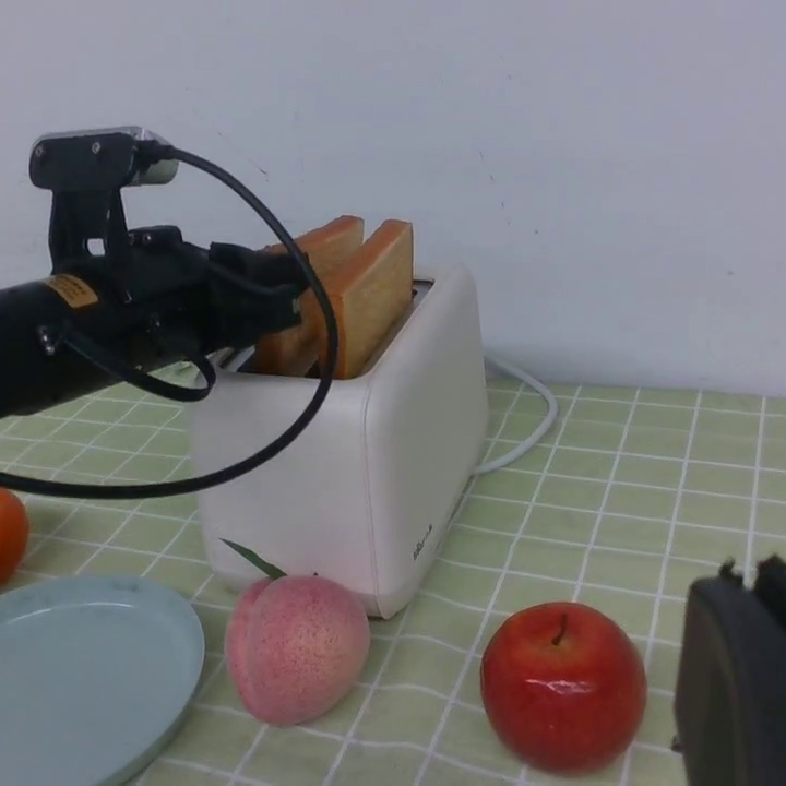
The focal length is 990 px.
> For a two-finger grasp, how wide is the pink peach, in m?
0.078
